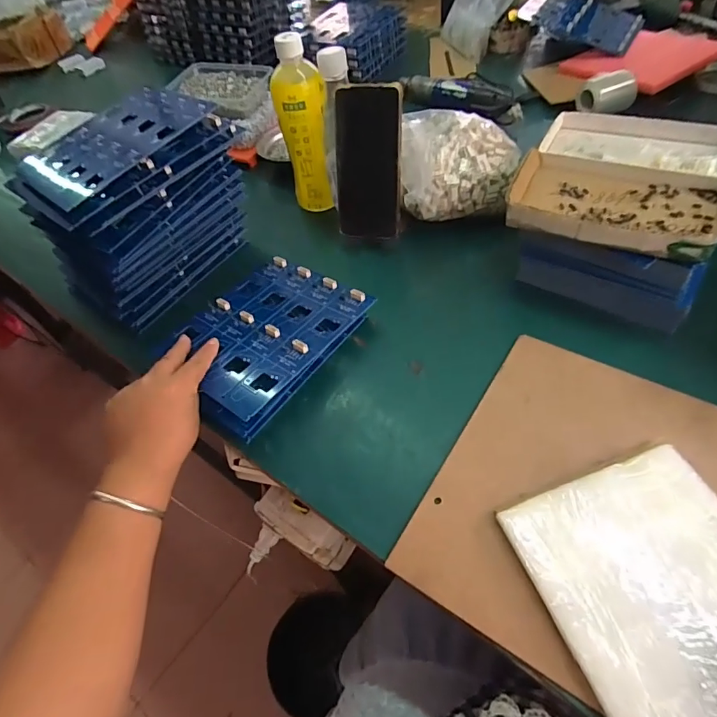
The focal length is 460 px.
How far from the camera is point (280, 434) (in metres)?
0.442

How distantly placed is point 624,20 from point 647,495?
82.5 cm

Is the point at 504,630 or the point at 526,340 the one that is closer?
the point at 504,630

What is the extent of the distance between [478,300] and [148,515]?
1.326 ft

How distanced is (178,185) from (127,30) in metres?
1.109

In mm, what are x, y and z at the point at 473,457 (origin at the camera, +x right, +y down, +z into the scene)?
(100, 86, 398)

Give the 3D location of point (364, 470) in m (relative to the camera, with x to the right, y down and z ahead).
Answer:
(0.005, 0.099, 0.407)

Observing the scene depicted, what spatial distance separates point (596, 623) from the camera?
30.3 centimetres

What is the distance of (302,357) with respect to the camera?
452 mm

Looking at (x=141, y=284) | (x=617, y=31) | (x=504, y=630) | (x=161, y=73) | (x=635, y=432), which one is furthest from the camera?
(x=161, y=73)

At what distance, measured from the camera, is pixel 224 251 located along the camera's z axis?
61.1cm

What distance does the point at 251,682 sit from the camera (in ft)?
3.253

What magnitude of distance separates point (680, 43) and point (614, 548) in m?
0.791

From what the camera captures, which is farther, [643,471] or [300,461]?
[300,461]

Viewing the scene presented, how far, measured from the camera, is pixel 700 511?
1.102ft

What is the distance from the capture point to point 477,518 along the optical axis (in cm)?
36.6

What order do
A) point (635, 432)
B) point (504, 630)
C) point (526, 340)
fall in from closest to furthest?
point (504, 630)
point (635, 432)
point (526, 340)

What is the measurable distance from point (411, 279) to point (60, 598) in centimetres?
47.3

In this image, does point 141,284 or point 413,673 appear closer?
point 413,673

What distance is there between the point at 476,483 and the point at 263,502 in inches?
9.14

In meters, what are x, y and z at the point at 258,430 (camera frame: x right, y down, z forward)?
(-0.096, 0.070, 0.440)

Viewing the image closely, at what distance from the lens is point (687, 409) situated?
0.403 meters

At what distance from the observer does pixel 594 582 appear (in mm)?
318
